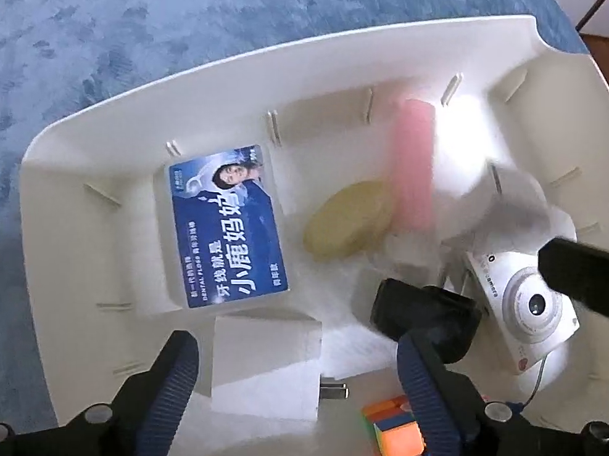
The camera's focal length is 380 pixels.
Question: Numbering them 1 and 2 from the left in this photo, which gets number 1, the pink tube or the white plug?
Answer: The white plug

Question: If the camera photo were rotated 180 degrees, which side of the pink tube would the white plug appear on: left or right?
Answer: Right

